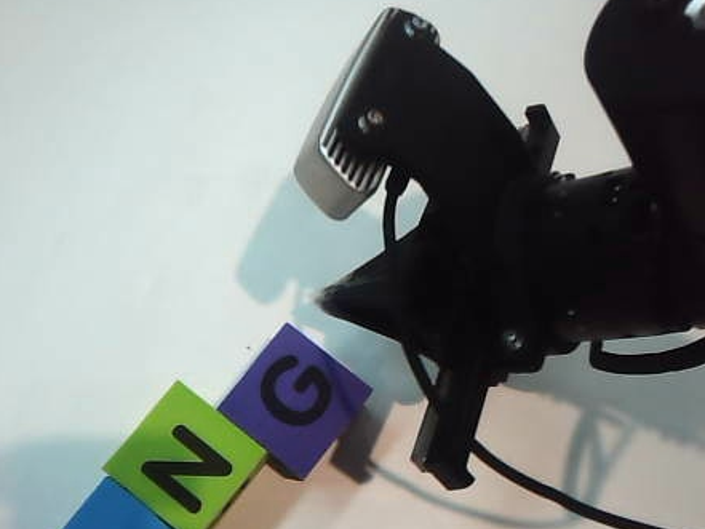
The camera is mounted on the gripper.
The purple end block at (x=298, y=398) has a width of 4.9 cm.
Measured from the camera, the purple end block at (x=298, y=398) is 31.9 cm away.
